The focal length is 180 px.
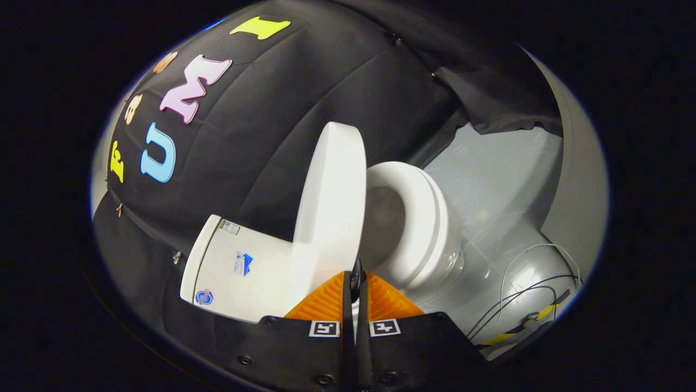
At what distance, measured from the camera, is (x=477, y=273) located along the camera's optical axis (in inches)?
16.44

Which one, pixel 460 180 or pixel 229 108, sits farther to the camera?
pixel 460 180

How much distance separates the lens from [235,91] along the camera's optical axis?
42.0cm

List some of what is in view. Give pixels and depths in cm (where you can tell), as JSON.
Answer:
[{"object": "toilet", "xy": [348, 228]}, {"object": "tank", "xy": [239, 267], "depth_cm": 38.6}]

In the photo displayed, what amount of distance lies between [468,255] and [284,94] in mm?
965

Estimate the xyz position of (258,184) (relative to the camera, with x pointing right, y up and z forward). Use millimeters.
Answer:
(-418, 68, 689)

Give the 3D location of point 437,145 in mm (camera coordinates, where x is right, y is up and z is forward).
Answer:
(485, 348, 873)

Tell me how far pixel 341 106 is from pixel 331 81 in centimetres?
13.9

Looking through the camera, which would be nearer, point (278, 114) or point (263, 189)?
point (278, 114)

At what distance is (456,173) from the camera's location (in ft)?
2.512

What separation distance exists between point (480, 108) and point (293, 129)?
0.913 metres

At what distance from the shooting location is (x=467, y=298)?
37.9 centimetres

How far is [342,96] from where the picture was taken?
59.2 cm

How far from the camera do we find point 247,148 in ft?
1.929

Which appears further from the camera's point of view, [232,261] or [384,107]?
[384,107]

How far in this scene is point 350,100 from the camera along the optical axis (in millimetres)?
613

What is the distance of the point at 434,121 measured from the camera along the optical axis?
77.9 centimetres

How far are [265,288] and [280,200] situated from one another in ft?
1.594
